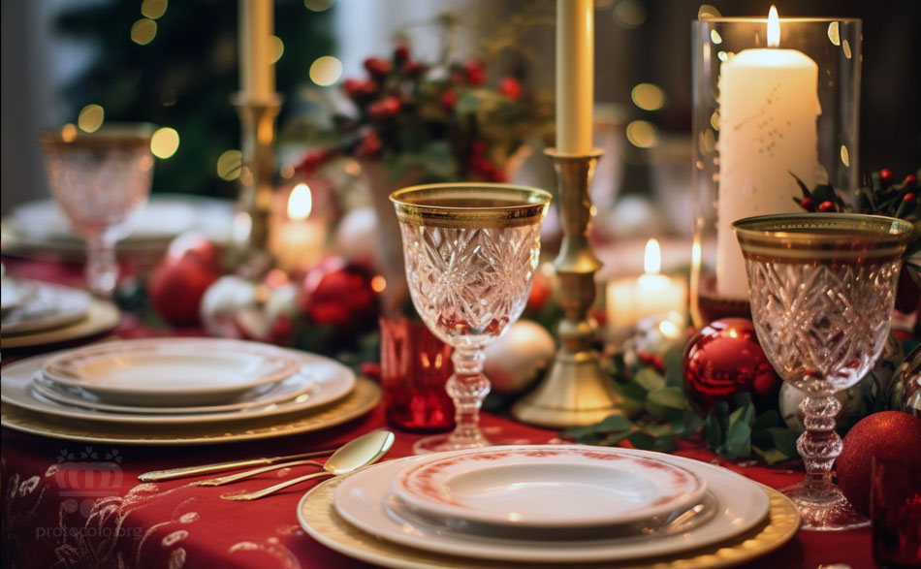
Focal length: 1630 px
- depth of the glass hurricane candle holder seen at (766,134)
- 1169 mm.
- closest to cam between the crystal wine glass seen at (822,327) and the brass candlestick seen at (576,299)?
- The crystal wine glass.
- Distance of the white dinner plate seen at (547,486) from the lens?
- 982 mm.
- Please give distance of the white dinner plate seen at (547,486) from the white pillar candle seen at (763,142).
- 336 mm.
